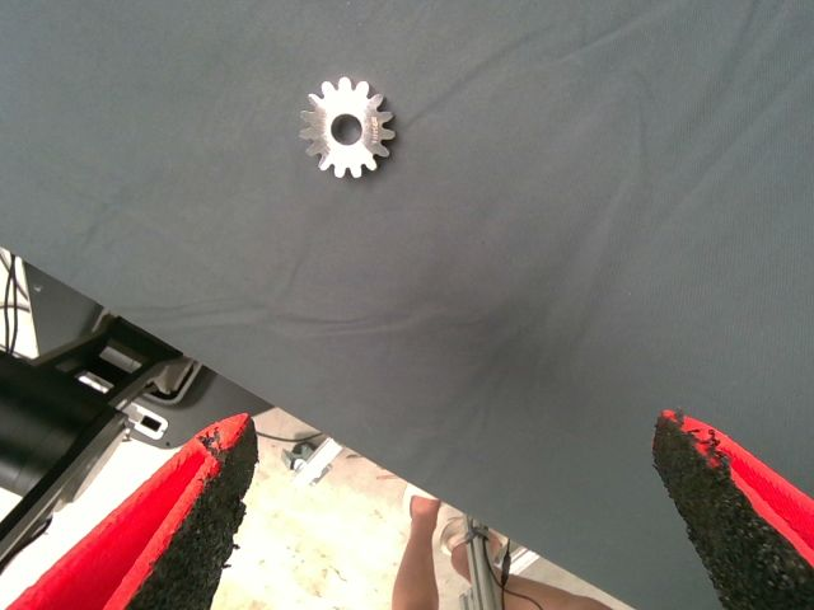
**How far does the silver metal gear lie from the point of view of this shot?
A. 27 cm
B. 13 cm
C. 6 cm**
A

